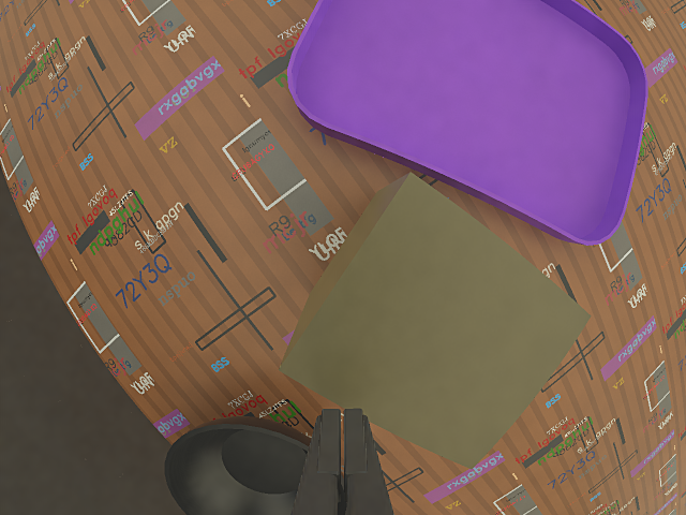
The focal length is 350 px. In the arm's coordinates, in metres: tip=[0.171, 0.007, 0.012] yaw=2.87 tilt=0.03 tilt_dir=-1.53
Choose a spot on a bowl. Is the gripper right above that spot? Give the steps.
Bowl: pixel (239, 468)
Where the gripper would land: (342, 405)
Error right in the picture ≈ -0.070 m
Error up in the picture ≈ -0.111 m
Picture right, in the arm's axes = (cos(yaw), sin(yaw)) = (cos(2.87), sin(2.87)) = (-0.963, 0.268)
Picture up, in the arm's axes = (-sin(yaw), cos(yaw)) = (-0.268, -0.963)
Move = error right · picture right + error up · picture up = -0.070 · (-0.963, 0.268) + (-0.111) · (-0.268, -0.963) = (0.097, 0.088) m
Target = tip + move = (0.171, 0.007) + (0.097, 0.088) = (0.268, 0.095) m
Length of the move = √(0.097² + 0.088²) = 0.131 m
Lined up (within 0.02 m)? 0.131 ≥ 0.02, so no
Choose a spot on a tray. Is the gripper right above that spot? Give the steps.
Tray: pixel (485, 101)
Where the gripper would land: (342, 405)
Error right in the picture ≈ 0.078 m
Error up in the picture ≈ 0.117 m
Picture right, in the arm's axes = (cos(yaw), sin(yaw)) = (cos(2.87), sin(2.87)) = (-0.963, 0.268)
Picture up, in the arm's axes = (-sin(yaw), cos(yaw)) = (-0.268, -0.963)
Move = error right · picture right + error up · picture up = 0.078 · (-0.963, 0.268) + 0.117 · (-0.268, -0.963) = (-0.106, -0.092) m
Target = tip + move = (0.171, 0.007) + (-0.106, -0.092) = (0.065, -0.085) m
Length of the move = √((-0.106)² + (-0.092)²) = 0.140 m
Lined up (within 0.02 m)? 0.140 ≥ 0.02, so no
